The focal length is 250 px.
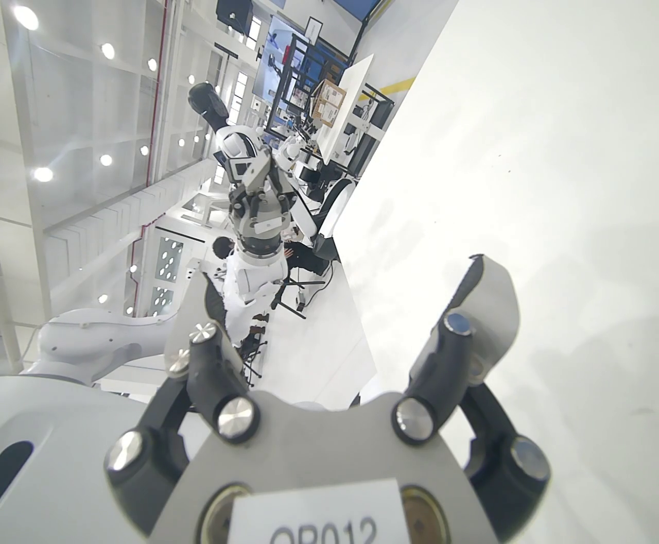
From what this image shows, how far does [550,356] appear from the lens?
0.16m

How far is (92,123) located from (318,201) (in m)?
3.71

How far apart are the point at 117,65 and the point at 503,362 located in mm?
5765

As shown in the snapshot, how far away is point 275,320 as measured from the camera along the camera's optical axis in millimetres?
4318

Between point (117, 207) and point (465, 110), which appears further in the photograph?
point (117, 207)

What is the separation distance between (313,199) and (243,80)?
12.850ft

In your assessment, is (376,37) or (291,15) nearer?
(376,37)

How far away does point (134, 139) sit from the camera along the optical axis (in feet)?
14.01

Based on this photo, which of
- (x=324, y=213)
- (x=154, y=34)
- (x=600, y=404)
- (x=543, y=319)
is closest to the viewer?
(x=600, y=404)

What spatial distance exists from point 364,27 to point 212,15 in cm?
302.7

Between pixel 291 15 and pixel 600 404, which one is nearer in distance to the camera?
pixel 600 404

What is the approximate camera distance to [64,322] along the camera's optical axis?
16.20 inches

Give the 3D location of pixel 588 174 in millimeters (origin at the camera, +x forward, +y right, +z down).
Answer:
(175, 192, -64)

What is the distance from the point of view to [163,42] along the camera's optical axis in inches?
164.25

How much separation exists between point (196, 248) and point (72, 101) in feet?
10.27

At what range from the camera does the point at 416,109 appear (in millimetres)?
447

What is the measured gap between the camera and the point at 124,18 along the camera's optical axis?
11.181ft

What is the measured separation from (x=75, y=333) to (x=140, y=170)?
5924mm

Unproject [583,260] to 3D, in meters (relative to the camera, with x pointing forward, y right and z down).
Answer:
(0.163, 0.175, 0.001)

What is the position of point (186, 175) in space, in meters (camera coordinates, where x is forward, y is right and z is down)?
(5.393, -3.456, -1.981)

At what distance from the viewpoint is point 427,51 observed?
194.1cm

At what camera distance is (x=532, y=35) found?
0.846ft

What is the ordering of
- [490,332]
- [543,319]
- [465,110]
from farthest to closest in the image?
[465,110] → [543,319] → [490,332]
